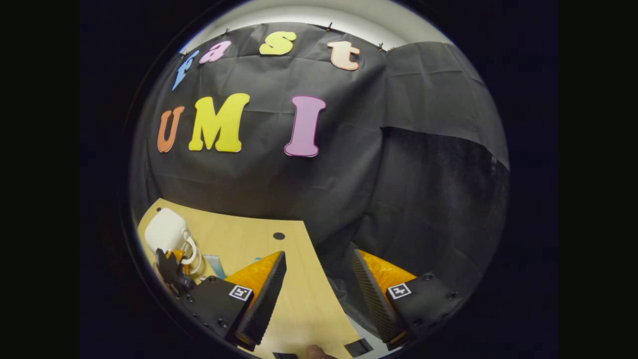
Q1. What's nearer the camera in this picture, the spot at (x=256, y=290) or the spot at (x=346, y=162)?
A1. Pretty sure it's the spot at (x=256, y=290).

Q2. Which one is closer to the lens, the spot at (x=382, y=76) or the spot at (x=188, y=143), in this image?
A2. The spot at (x=188, y=143) is closer.

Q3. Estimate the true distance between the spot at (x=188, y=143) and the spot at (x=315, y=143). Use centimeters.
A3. The distance is about 63.8 centimeters.

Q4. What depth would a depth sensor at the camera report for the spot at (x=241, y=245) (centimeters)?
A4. The camera is 52.3 centimeters from the spot at (x=241, y=245).

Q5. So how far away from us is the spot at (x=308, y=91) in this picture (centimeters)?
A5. Around 63.1 centimeters.

